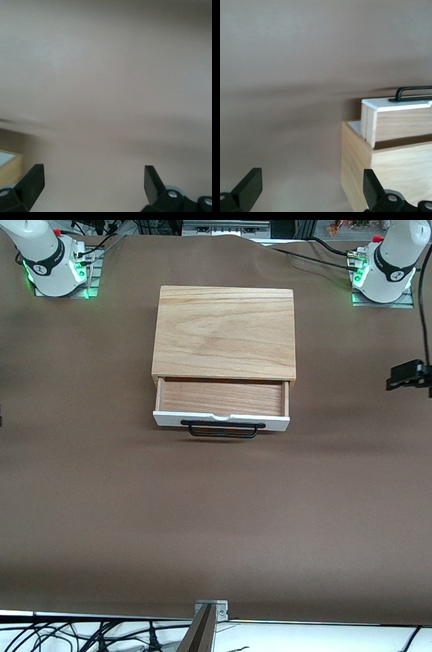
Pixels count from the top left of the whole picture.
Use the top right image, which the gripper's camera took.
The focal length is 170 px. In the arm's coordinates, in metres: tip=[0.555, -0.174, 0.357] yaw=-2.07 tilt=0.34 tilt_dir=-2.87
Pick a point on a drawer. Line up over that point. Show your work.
Drawer: at (412, 115)
Going straight down, the gripper lands at: (290, 89)
Offset right in the picture ≈ 0.322 m
Offset up in the picture ≈ -0.069 m
Picture right, in the arm's axes = (cos(yaw), sin(yaw)) = (cos(-2.07), sin(-2.07)) = (-0.479, -0.878)
Picture up, in the arm's axes = (-sin(yaw), cos(yaw)) = (0.878, -0.479)
Move = offset right × picture right + offset up × picture up = 0.322 × (-0.479, -0.878) + (-0.069) × (0.878, -0.479) = (-0.215, -0.250) m
New position = tip + move = (0.555, -0.174) + (-0.215, -0.250) = (0.340, -0.424) m
Length of the move = √((-0.215)² + (-0.250)²) = 0.330 m
Lined up before the move (within 0.02 m)? 0.330 ≥ 0.02, so no
